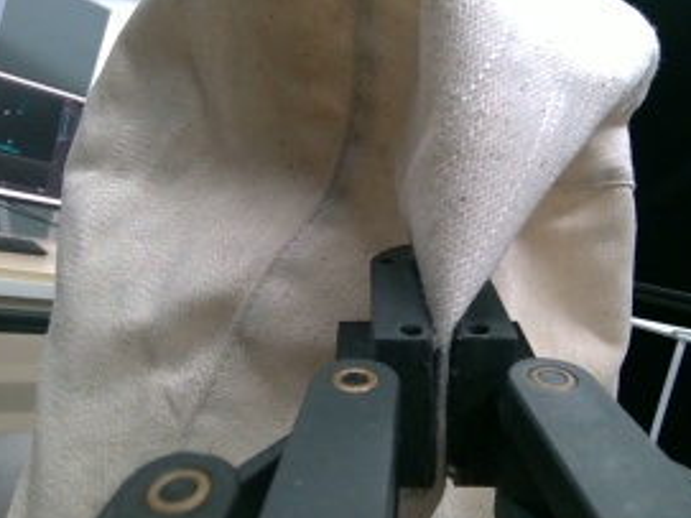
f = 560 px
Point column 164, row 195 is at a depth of 15.7cm.
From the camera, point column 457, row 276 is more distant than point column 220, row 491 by 3.5cm.
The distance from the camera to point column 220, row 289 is 14.5cm.
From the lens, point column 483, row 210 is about 9.2cm away.
